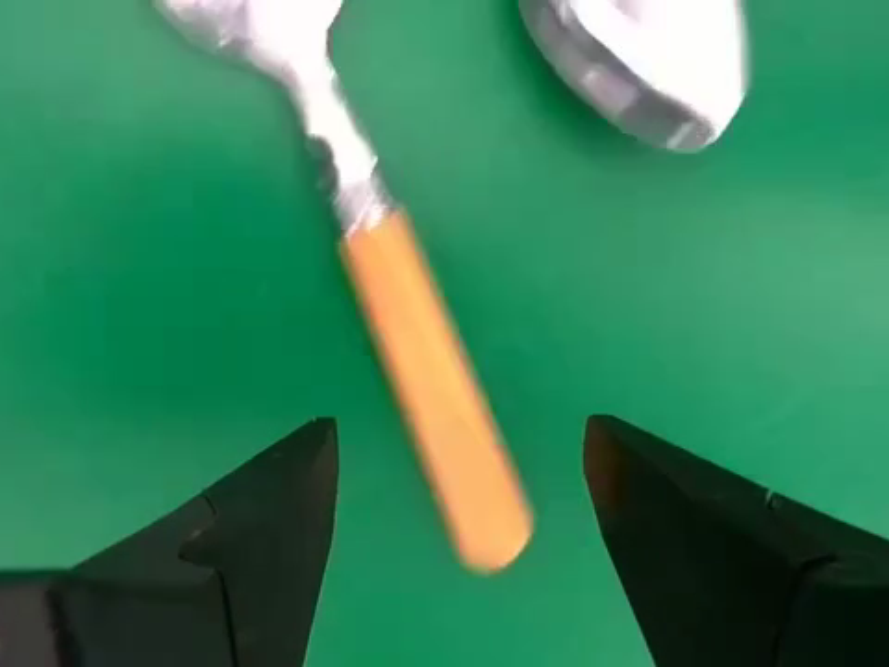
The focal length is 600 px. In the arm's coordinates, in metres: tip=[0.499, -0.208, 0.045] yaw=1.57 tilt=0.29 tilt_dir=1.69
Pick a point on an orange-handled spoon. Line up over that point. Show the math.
Orange-handled spoon: pixel (428, 397)
Where the gripper would land: (412, 382)
Gap right in the image ≈ 0.004 m
Gap up in the image ≈ -0.004 m
Image right, in the arm's axes = (cos(yaw), sin(yaw)) = (cos(1.57), sin(1.57)) = (0.001, 1.000)
Image up, in the arm's axes = (-sin(yaw), cos(yaw)) = (-1.000, 0.001)
Move = gap right × image right + gap up × image up = 0.004 × (0.001, 1.000) + (-0.004) × (-1.000, 0.001) = (0.004, 0.004) m
Target = tip + move = (0.499, -0.208) + (0.004, 0.004) = (0.503, -0.204) m
Distance to move = √(0.004² + 0.004²) = 0.006 m
Lined up already (within 0.02 m)? 0.006 < 0.02, so yes
